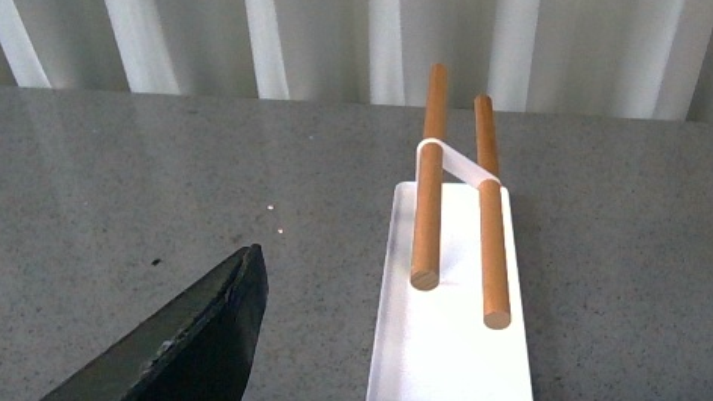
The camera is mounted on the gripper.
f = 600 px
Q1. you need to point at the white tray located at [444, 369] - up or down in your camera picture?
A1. down

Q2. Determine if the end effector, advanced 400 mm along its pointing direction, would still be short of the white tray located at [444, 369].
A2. no

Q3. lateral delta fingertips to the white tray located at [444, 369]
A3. left by 10 mm

